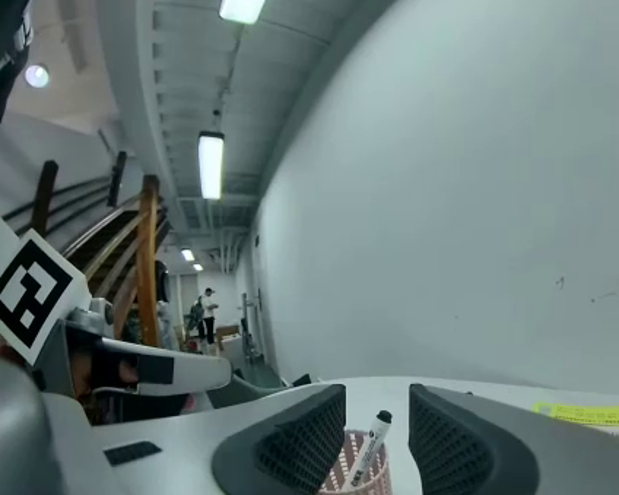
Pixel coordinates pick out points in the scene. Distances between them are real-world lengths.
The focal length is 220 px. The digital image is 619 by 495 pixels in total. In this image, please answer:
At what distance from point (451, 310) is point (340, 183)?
76.0 centimetres

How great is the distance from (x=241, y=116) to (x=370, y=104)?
1736 millimetres

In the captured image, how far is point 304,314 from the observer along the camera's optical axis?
5.064ft

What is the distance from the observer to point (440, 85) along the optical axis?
503 mm

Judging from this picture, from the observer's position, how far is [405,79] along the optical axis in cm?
63.7

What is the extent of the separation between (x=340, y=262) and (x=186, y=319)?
4.53 m

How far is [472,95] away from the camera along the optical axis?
1.346 feet

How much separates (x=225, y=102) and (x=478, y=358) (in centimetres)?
253.1

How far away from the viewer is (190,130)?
2278 millimetres

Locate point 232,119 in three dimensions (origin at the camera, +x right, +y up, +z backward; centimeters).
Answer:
(-80.6, 127.0, -215.4)

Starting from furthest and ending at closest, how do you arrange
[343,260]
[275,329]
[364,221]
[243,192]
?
[243,192] > [275,329] > [343,260] > [364,221]

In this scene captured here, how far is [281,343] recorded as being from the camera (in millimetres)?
2378

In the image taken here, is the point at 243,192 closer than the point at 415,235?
No

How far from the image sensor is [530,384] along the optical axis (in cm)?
24.7

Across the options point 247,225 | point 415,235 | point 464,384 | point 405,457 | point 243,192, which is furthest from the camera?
point 247,225

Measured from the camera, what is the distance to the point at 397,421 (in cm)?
30.8

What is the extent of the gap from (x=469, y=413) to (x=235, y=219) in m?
4.71

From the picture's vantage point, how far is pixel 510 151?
33.1 centimetres

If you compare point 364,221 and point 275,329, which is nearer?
point 364,221

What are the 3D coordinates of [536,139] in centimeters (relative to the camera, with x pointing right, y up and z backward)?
(42.4, 24.2, -27.6)

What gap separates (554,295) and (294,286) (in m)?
1.63

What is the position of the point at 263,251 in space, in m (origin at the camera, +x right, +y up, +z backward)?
(-0.620, -0.054, -3.076)

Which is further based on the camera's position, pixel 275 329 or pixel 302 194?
pixel 275 329
